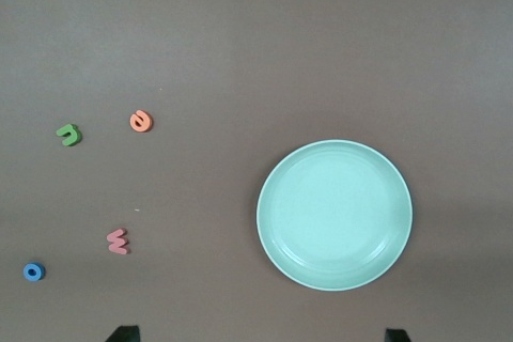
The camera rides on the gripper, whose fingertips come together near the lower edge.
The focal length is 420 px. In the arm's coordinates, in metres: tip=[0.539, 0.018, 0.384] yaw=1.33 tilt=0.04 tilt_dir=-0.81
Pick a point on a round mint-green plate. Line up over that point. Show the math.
Round mint-green plate: at (335, 204)
Where the gripper would land: (288, 189)
Gap right in the picture ~ 0.060 m
Gap up in the picture ~ -0.021 m
Picture right, in the arm's axes = (cos(yaw), sin(yaw)) = (cos(1.33), sin(1.33)) = (0.238, 0.971)
Picture up, in the arm's axes = (-sin(yaw), cos(yaw)) = (-0.971, 0.238)
Move = gap right * picture right + gap up * picture up = 0.060 * (0.238, 0.971) + (-0.021) * (-0.971, 0.238) = (0.035, 0.053) m
Target = tip + move = (0.539, 0.018) + (0.035, 0.053) = (0.574, 0.071) m
Length of the move = sqrt(0.035**2 + 0.053**2) = 0.064 m
Already lined up (within 0.02 m)? 0.064 >= 0.02, so no
